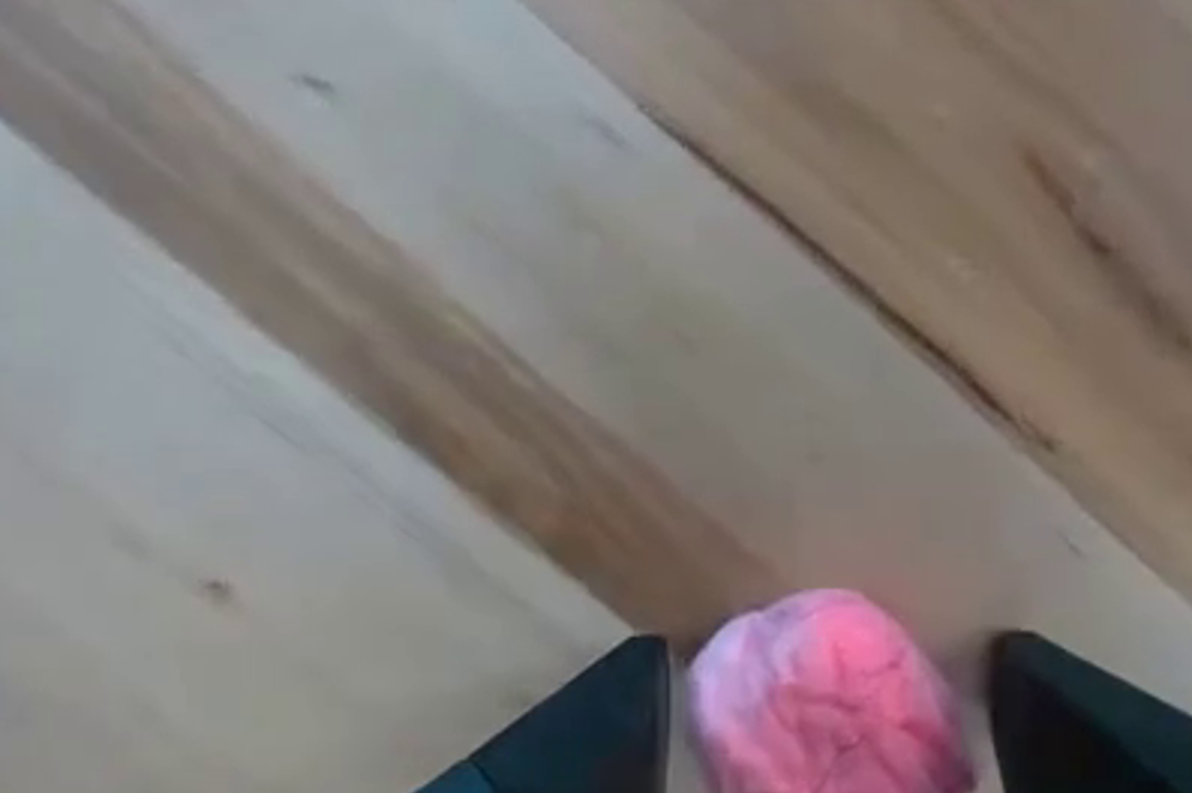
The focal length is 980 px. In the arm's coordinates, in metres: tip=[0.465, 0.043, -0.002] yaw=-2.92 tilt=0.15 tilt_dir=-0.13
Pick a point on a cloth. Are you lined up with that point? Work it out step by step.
Cloth: at (824, 713)
Spot straight below the gripper: (836, 679)
Error right in the image ≈ 0.000 m
Error up in the image ≈ 0.003 m
Image right, in the arm's axes = (cos(yaw), sin(yaw)) = (cos(-2.92), sin(-2.92)) = (-0.976, -0.220)
Image up, in the arm's axes = (-sin(yaw), cos(yaw)) = (0.220, -0.976)
Move = error right × image right + error up × image up = 0.000 × (-0.976, -0.220) + 0.003 × (0.220, -0.976) = (0.001, -0.003) m
New position = tip + move = (0.465, 0.043) + (0.001, -0.003) = (0.466, 0.040) m
Length of the move = √(0.001² + (-0.003)²) = 0.003 m
Lined up (within 0.02 m)? 0.003 < 0.02, so yes
